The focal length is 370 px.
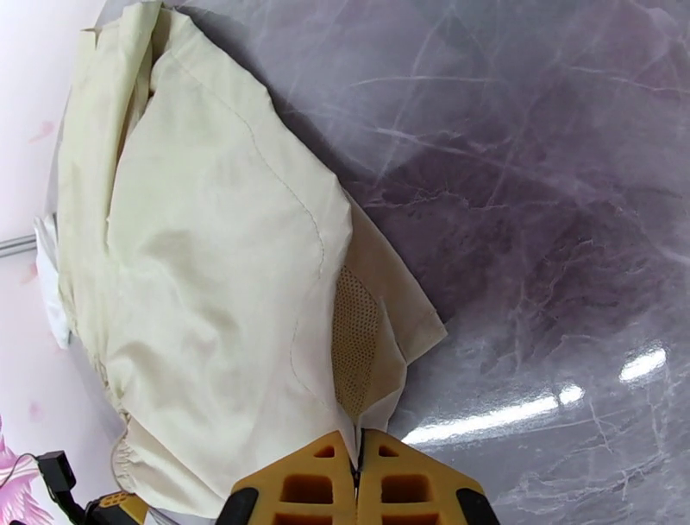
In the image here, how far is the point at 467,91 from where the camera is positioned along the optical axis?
0.103m

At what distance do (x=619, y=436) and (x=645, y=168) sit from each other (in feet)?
0.301

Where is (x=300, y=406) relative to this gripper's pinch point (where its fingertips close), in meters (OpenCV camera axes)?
(-0.027, 0.013, 0.062)

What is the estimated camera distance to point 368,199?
0.429 feet

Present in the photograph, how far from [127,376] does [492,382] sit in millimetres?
289

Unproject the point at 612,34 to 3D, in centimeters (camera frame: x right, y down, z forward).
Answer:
(8.0, -7.1, 7.0)

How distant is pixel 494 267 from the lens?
11.1 centimetres

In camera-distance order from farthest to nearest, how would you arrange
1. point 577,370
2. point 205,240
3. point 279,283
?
point 205,240 > point 279,283 > point 577,370

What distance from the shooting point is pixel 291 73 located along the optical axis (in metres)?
0.139

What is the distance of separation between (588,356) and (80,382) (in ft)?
3.066

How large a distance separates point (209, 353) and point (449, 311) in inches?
5.33

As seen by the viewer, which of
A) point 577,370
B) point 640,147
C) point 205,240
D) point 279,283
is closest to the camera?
point 640,147

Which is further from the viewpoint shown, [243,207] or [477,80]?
[243,207]

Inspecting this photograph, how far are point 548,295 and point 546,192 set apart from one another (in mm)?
32

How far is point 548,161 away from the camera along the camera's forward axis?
9.4cm

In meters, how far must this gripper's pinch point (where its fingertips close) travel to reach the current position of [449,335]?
0.051

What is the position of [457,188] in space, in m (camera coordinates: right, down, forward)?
(0.033, -0.024, 0.112)

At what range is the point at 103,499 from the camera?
10.16 inches

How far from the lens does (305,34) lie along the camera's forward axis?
5.13 inches

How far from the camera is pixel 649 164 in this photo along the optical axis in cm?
7.6

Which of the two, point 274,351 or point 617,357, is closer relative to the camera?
point 617,357

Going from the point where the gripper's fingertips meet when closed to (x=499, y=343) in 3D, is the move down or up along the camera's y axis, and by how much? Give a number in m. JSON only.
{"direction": "up", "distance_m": 0.023}

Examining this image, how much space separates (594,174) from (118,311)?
1.094 feet

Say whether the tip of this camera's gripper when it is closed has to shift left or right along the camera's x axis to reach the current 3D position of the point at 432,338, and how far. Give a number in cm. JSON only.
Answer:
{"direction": "right", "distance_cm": 2.5}

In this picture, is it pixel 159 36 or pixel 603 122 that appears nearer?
pixel 603 122

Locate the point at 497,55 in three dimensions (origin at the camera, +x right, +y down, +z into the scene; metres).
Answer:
(0.045, -0.067, 0.095)

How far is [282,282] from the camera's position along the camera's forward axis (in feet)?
0.500
